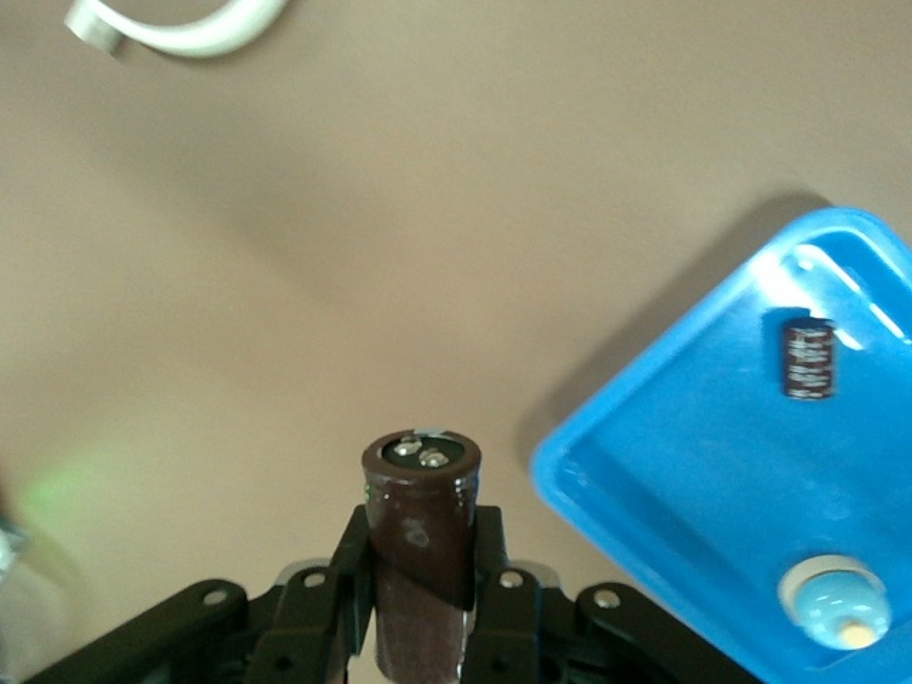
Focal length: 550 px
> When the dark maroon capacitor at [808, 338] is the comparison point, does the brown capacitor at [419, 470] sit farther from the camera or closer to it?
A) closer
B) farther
A
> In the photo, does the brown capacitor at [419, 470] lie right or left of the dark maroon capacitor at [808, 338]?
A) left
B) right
A
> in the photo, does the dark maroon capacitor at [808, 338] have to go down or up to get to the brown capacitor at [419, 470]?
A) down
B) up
A
